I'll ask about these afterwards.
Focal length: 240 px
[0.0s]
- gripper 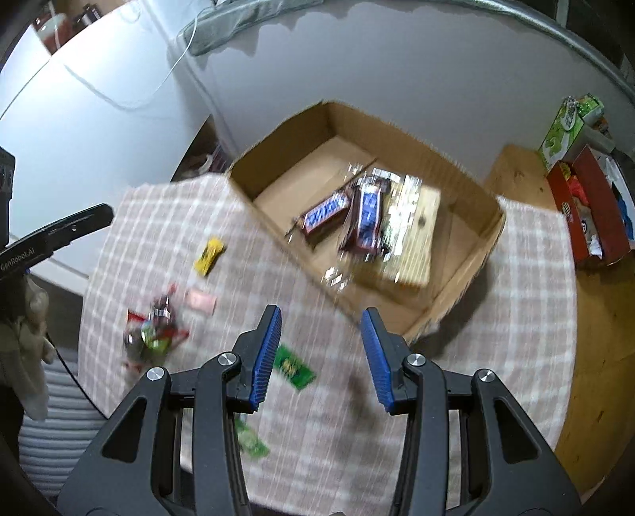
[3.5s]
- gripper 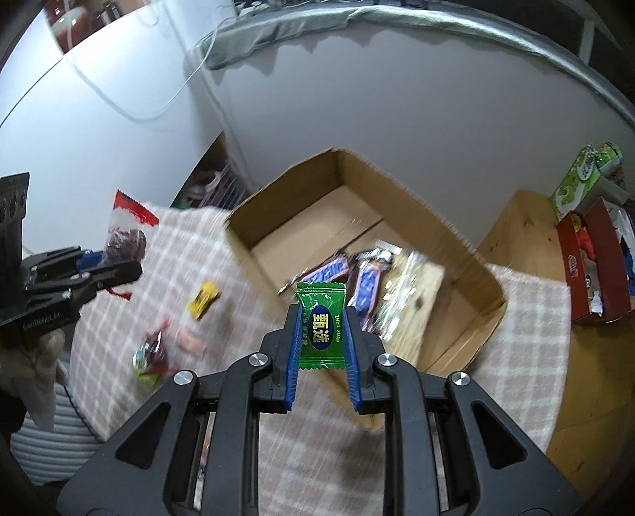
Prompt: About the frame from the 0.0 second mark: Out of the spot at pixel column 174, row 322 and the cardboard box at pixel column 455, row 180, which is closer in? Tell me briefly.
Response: Going with the cardboard box at pixel column 455, row 180.

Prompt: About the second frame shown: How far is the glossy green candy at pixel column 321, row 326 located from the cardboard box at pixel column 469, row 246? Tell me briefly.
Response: 0.160 meters or so.

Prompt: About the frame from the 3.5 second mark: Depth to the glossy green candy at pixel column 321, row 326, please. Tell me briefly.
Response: The camera is 0.117 meters from the glossy green candy at pixel column 321, row 326.

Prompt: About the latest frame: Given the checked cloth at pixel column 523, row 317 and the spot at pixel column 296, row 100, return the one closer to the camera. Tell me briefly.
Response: Closer: the checked cloth at pixel column 523, row 317

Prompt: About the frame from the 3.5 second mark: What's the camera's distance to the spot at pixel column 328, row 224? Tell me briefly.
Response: 0.295 meters.

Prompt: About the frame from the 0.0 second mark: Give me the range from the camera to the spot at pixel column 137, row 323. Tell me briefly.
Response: Roughly 0.247 meters from the viewpoint.

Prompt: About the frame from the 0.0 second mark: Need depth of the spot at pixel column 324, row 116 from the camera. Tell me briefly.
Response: Roughly 0.293 meters.

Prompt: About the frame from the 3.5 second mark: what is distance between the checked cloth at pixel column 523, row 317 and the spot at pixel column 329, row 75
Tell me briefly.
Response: ~0.600 meters

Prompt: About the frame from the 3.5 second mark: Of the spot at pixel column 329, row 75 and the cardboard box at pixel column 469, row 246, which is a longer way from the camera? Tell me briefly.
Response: My answer is the spot at pixel column 329, row 75.

